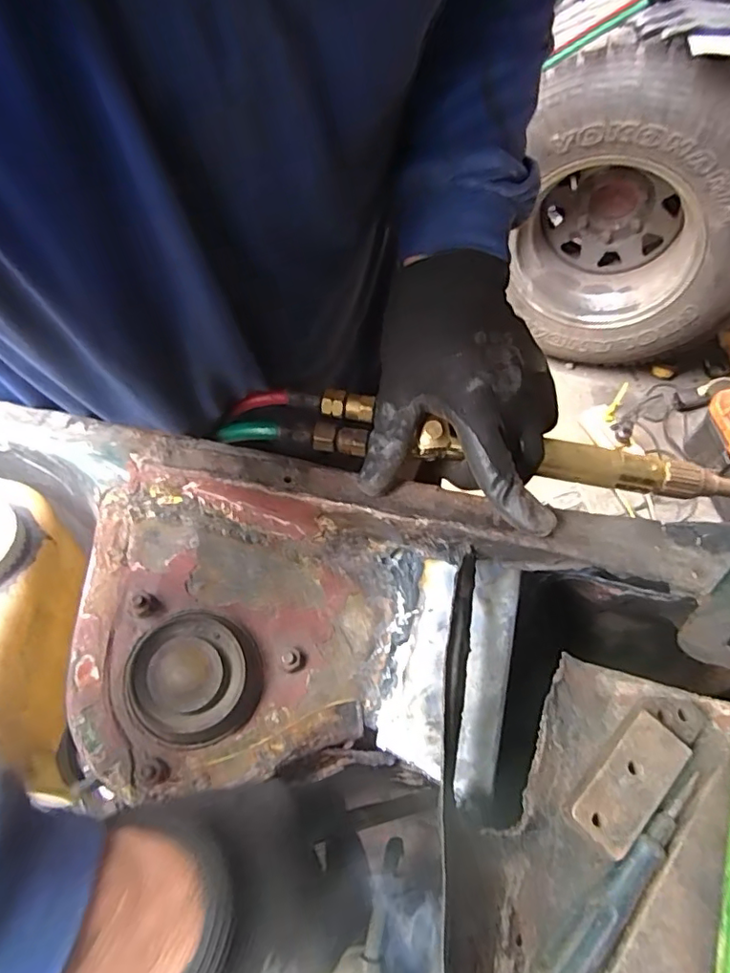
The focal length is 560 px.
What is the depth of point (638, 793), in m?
0.339
